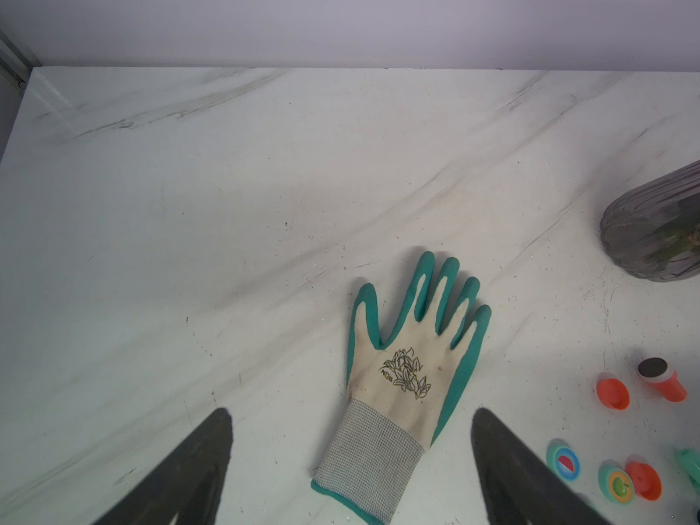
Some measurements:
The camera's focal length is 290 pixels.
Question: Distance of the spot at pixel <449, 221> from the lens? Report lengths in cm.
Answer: Roughly 33.5 centimetres

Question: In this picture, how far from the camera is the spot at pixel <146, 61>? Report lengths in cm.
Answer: Roughly 39.5 centimetres

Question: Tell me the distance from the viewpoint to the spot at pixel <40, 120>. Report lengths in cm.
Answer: Roughly 34.1 centimetres

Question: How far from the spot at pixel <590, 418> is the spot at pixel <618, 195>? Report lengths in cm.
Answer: Roughly 26.1 centimetres

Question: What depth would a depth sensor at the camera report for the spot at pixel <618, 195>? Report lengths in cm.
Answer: Roughly 36.7 centimetres

